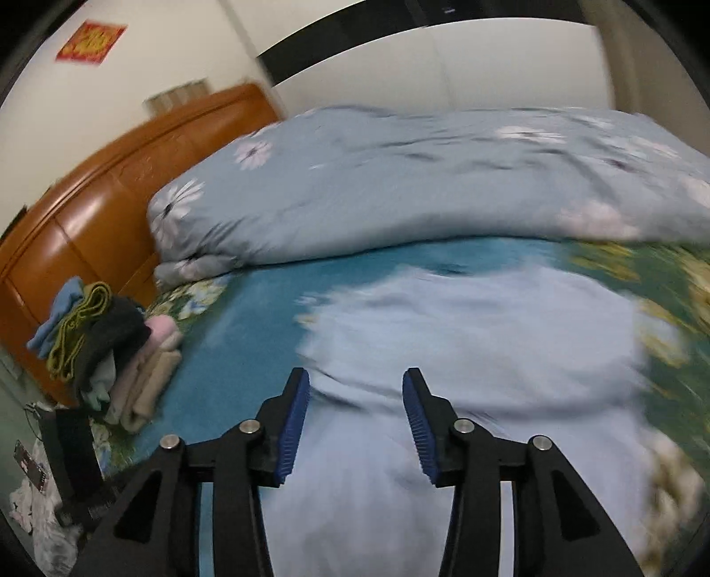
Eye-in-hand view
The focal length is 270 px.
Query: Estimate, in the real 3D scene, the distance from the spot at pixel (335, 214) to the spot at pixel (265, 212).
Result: 19.6 centimetres.
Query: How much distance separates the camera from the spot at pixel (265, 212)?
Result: 59.2 centimetres.
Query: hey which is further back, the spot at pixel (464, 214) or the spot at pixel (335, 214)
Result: The spot at pixel (335, 214).
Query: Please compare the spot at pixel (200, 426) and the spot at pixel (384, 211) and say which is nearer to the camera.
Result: The spot at pixel (200, 426).
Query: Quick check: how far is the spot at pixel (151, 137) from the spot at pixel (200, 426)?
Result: 111.1 centimetres.
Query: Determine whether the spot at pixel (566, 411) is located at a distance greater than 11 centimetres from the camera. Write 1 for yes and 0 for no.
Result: 1
